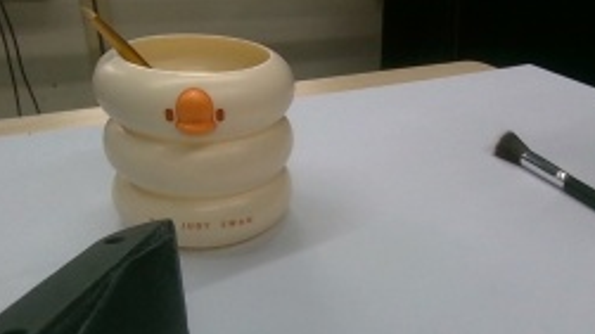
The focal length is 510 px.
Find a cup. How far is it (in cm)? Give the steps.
Pixel: (197, 136)
Opposite edges: (103, 139), (292, 139)
Size in the image = 292 − 103 = 189 px
Actual size ≈ 9.8 cm
Distance from the camera = focal length × actual size ÷ size in the image = 510 × 9.8 ÷ 189 = 26.4 cm
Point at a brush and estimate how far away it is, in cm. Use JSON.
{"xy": [513, 150], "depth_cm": 42.3}
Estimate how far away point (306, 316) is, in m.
0.25
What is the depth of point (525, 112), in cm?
54.2
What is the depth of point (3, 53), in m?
1.23
